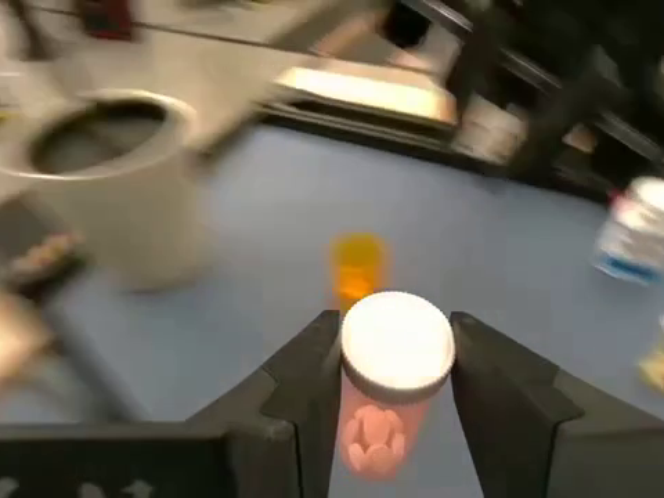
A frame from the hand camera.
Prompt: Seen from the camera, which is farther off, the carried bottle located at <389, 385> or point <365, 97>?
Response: point <365, 97>

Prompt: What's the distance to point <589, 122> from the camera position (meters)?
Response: 0.238 meters

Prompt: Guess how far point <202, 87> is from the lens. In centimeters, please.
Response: 281.9 centimeters

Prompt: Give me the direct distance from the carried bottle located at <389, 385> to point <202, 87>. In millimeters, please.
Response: 3024 millimeters

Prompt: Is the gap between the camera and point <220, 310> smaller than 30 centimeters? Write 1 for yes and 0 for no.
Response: 0

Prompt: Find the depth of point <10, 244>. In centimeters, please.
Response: 45.3 centimeters

